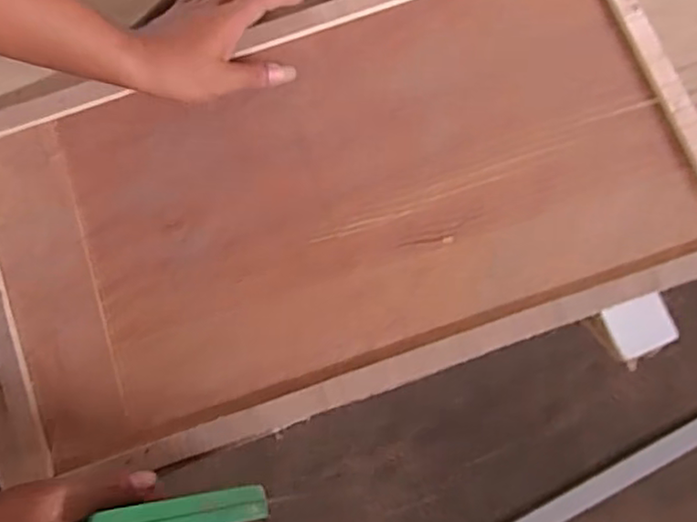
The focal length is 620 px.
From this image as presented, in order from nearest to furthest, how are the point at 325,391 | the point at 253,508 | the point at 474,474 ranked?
the point at 253,508 → the point at 325,391 → the point at 474,474

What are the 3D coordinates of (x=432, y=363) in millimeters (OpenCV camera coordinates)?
(68, 81, 514)

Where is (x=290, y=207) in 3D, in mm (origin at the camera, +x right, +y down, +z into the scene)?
(-50, -48, 540)

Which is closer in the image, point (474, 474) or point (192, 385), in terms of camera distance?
point (192, 385)

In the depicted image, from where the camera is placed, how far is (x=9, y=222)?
21.32 inches

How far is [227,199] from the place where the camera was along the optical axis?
1.780 ft

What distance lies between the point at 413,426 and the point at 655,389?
48.3 centimetres

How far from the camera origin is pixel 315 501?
1228 mm

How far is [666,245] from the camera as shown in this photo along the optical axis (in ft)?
1.702

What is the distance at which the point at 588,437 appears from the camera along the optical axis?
1242mm

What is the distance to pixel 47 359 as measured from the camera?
533 mm

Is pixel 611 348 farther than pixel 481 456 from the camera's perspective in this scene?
No

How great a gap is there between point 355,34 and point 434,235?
0.654 feet

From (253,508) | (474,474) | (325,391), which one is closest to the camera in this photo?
(253,508)

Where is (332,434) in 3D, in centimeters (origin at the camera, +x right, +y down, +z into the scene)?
(-3.2, 33.6, 126.0)

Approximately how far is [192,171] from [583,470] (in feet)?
3.345

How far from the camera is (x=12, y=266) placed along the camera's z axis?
21.14 inches

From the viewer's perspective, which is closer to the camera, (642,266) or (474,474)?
(642,266)

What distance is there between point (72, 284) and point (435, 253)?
12.28 inches

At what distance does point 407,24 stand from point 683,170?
27.2cm

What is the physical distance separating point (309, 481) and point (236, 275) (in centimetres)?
80.0

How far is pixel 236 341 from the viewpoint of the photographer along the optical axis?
1.746 feet

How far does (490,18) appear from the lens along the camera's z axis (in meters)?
0.550
